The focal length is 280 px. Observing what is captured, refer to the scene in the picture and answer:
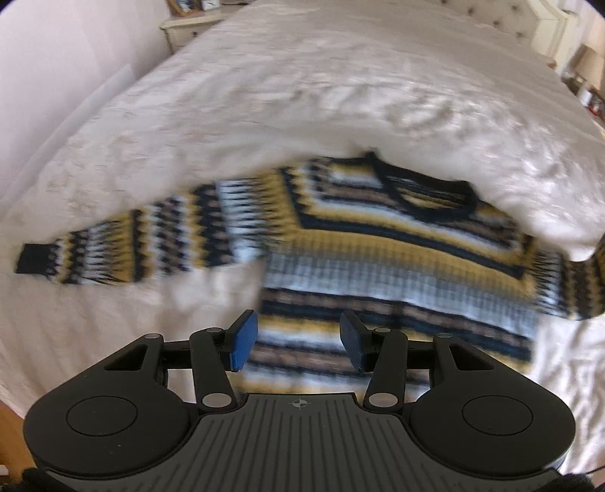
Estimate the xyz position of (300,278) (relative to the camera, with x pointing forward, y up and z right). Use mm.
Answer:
(328, -32, 0)

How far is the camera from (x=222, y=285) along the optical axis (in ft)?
1.070

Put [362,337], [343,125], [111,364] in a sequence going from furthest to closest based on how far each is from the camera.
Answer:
[343,125]
[362,337]
[111,364]

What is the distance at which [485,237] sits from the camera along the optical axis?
34.9 cm

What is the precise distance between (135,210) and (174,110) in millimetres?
255

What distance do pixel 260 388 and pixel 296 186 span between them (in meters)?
0.260

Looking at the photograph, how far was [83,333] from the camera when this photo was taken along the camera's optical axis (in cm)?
26.8

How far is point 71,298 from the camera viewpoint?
287 mm

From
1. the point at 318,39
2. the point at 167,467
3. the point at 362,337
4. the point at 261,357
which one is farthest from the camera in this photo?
the point at 318,39

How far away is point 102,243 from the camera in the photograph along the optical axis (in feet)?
1.092

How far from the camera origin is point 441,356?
7.5 cm

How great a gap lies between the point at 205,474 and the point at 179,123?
1.794ft

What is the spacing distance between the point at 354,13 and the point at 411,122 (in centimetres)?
75.2

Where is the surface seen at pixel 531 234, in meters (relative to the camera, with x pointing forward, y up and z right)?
(0.352, 0.028, 0.392)

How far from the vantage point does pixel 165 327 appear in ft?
0.978

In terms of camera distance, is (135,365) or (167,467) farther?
(135,365)

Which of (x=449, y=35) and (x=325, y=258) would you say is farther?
(x=449, y=35)

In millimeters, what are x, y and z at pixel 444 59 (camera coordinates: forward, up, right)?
(636, 598, 452)

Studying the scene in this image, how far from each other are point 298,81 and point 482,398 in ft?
2.032

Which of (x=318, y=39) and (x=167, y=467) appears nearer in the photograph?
(x=167, y=467)

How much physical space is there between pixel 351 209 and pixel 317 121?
0.199 metres

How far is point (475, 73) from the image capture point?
61.3cm

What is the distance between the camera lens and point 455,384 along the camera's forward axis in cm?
6.0
